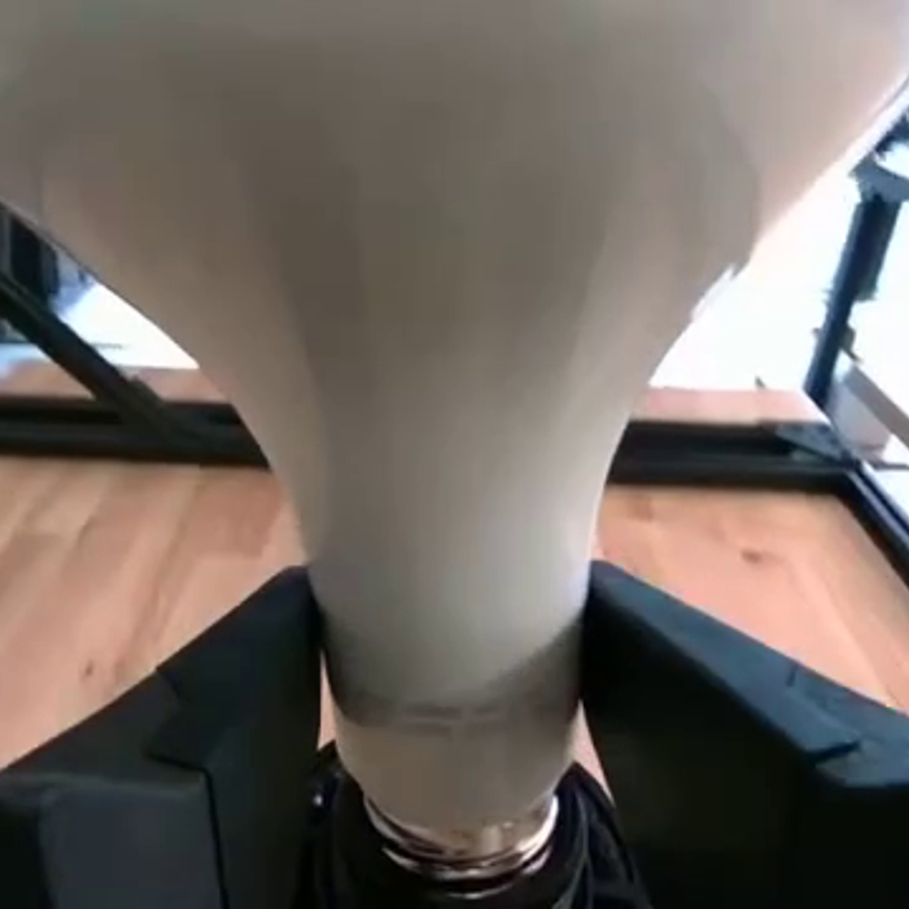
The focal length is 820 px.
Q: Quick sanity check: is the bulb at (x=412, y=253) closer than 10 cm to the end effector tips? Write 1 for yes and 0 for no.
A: 1
